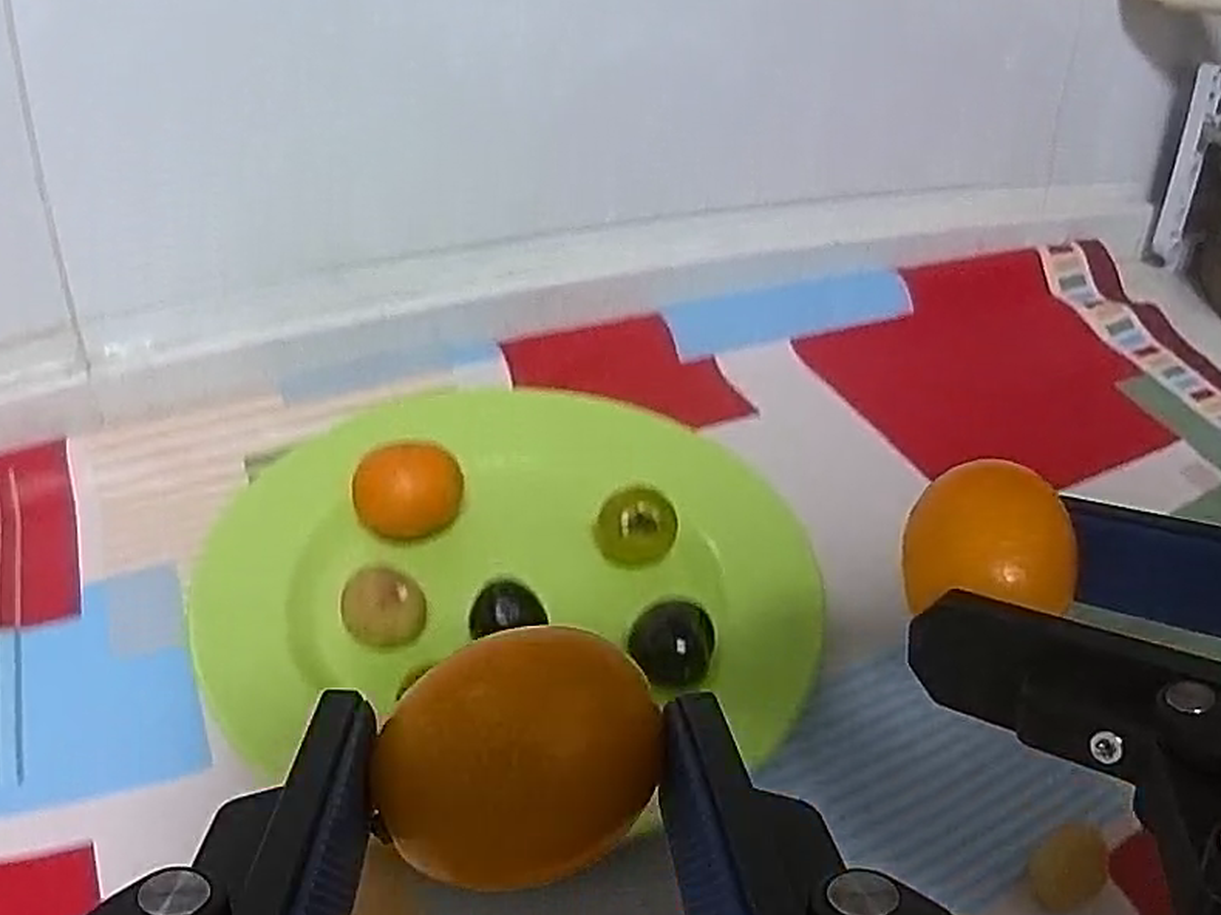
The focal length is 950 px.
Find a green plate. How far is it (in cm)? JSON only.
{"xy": [540, 455], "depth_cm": 38.6}
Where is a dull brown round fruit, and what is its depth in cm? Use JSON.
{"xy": [376, 602], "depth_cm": 30.4}
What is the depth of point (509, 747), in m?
0.103
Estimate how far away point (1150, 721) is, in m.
0.095
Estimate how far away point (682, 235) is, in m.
0.466
